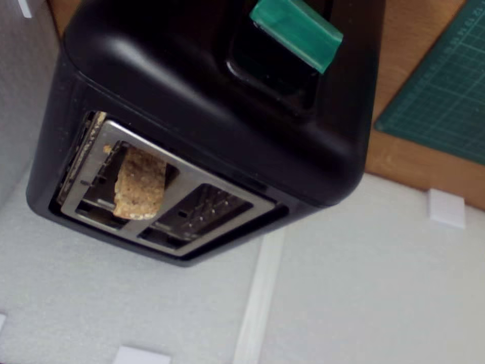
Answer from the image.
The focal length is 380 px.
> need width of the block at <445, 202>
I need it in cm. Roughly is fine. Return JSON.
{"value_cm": 8}
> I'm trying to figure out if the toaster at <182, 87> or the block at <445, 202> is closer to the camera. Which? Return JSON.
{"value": "toaster"}
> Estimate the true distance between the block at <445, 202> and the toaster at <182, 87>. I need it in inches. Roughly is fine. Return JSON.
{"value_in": 26}
